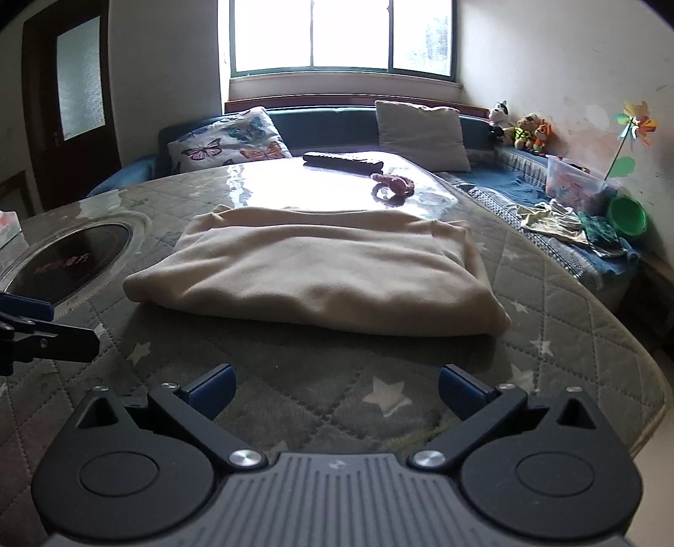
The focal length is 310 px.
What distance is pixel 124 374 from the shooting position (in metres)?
0.168

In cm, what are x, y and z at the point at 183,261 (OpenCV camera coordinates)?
(-12.4, -2.5, 23.0)

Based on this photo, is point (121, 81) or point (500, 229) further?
point (121, 81)

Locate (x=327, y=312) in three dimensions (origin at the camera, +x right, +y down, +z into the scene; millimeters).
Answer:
(-6, 12, 195)

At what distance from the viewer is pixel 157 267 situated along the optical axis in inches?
8.49

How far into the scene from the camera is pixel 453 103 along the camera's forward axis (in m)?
2.338

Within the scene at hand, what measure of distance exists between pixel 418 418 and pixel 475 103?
2941mm

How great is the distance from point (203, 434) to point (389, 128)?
200.5 cm

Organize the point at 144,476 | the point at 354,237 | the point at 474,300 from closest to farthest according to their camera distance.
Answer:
the point at 144,476 → the point at 474,300 → the point at 354,237

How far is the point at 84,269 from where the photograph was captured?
0.282 meters

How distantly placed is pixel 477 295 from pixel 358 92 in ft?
8.751

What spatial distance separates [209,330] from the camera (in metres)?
0.205

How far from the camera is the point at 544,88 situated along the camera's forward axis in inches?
55.06

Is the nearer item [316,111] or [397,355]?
[397,355]

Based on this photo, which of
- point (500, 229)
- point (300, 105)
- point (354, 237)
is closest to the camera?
point (354, 237)

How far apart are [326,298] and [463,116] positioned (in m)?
2.210

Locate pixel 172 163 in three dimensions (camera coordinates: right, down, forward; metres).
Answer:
(-0.915, -0.719, 1.450)

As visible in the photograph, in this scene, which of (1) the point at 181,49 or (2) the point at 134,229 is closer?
(2) the point at 134,229

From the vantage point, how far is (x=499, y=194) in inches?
55.03

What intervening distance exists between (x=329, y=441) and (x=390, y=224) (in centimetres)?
20.7

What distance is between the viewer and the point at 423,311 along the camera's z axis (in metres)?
0.183

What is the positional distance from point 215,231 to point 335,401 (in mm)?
198

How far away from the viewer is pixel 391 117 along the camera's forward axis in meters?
1.697
